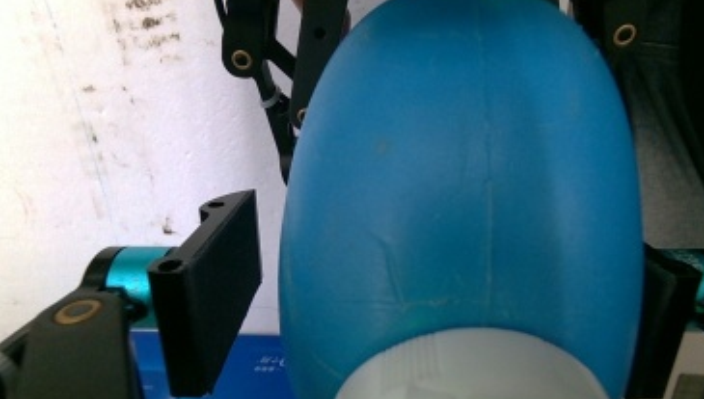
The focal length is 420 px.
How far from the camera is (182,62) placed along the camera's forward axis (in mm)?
257

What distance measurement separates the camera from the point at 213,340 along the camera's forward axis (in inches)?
3.31

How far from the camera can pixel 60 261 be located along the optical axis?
31.3 centimetres

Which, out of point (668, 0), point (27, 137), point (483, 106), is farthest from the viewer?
point (668, 0)

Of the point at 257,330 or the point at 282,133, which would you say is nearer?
the point at 282,133

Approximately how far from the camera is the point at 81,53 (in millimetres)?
260

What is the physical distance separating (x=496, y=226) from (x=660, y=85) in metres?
0.367

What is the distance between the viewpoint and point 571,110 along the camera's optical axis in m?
0.062

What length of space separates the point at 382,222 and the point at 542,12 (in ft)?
0.143

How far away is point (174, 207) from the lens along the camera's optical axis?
11.42 inches

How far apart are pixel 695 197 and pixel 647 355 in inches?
12.98

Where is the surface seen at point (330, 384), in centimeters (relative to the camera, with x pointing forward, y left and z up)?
(6.3, 0.3, -2.8)

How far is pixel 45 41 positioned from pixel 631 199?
12.49 inches

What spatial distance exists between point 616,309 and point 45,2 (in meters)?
0.320

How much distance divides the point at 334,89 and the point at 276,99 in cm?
7.0

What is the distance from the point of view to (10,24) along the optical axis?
25.8 centimetres

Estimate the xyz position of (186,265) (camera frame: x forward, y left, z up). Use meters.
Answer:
(0.077, 0.030, -0.012)

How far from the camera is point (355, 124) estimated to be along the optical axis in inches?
2.52

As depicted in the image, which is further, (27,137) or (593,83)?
(27,137)

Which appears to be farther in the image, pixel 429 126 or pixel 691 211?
pixel 691 211

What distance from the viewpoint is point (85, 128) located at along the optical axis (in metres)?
0.276

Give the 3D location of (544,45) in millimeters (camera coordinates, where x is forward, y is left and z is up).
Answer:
(64, -30, 24)

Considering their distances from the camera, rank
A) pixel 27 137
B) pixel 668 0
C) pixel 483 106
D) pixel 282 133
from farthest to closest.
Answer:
pixel 668 0 > pixel 27 137 > pixel 282 133 > pixel 483 106
